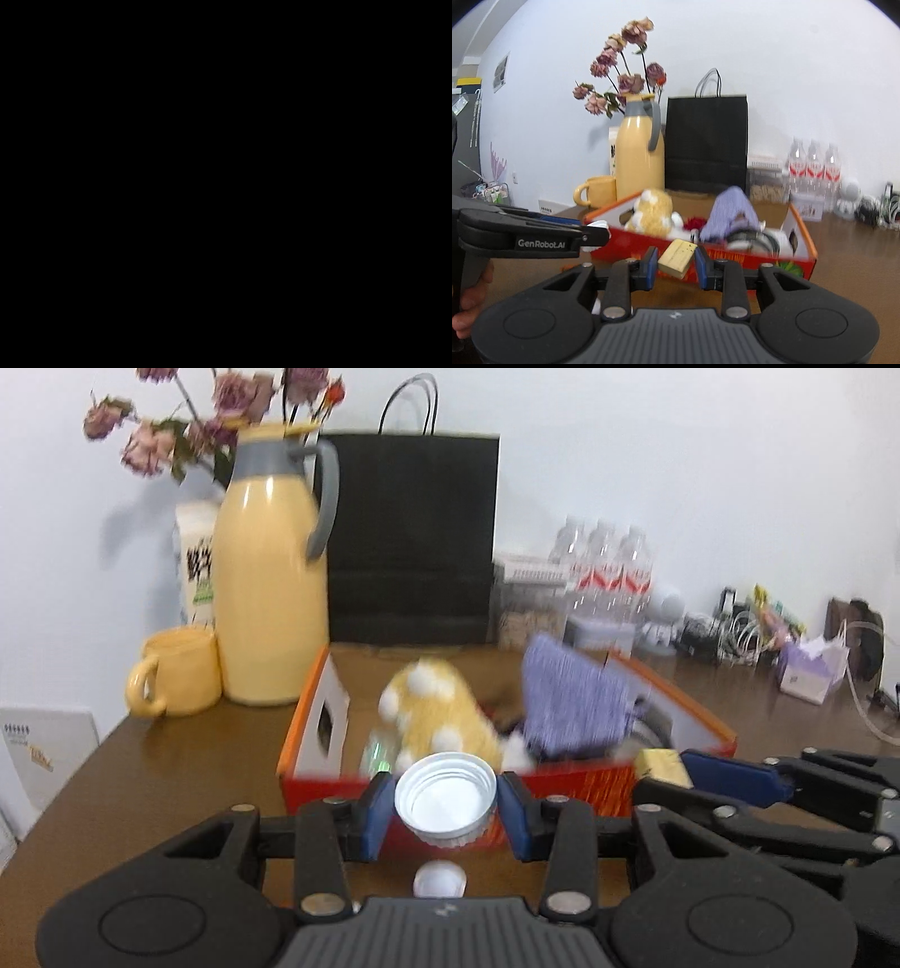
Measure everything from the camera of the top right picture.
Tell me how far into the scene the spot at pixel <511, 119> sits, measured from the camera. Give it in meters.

About 1.145 meters

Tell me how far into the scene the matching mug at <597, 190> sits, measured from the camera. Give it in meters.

About 0.560 meters

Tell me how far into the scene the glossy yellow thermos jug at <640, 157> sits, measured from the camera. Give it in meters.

About 0.519 meters

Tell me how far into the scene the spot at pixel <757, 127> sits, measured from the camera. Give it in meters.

About 0.619 meters

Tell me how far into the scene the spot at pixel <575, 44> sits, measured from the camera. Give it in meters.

About 0.785 meters

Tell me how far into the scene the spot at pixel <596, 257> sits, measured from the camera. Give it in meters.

About 0.318 meters

